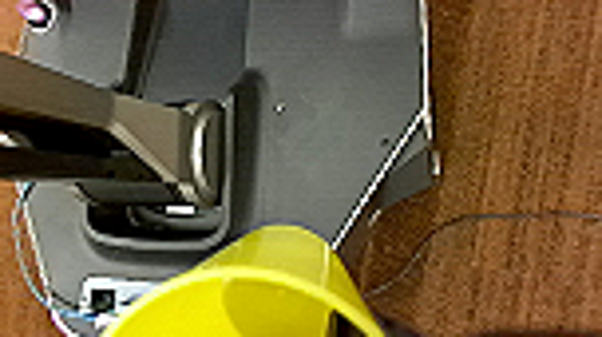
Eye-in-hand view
Give the depth of pixel (299, 220) relative to the camera. A rough figure will do. Answer in a sentence.
Answer: The distance from the camera to pixel (299, 220) is 41 cm.
Give the depth of pixel (306, 73) relative to the camera. A rough figure will do. Answer in a sentence.
Answer: The distance from the camera to pixel (306, 73) is 45 cm.
Give the depth of pixel (108, 164) relative to the camera. A rough figure will do. Answer in a sentence.
Answer: The distance from the camera to pixel (108, 164) is 30 cm.
Give the depth of pixel (501, 136) relative to the camera. A rough figure will do. Answer in a sentence.
Answer: The distance from the camera to pixel (501, 136) is 65 cm.
Give the depth of pixel (425, 227) relative to the camera. A rough figure will do. Answer in a sentence.
Answer: The distance from the camera to pixel (425, 227) is 66 cm.
